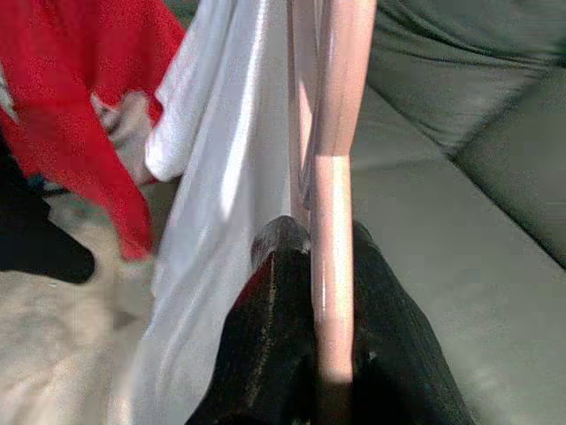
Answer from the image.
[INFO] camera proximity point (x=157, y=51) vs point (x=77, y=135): point (x=157, y=51)
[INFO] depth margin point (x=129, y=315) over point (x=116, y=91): 39.4 cm
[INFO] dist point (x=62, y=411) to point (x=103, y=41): 67.0 cm
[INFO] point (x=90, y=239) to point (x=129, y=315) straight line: 24.3 cm
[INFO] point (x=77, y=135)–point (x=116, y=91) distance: 8.2 cm
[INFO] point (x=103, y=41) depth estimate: 39.0 cm
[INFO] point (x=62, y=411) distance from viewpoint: 67.6 cm
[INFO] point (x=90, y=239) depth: 92.7 cm
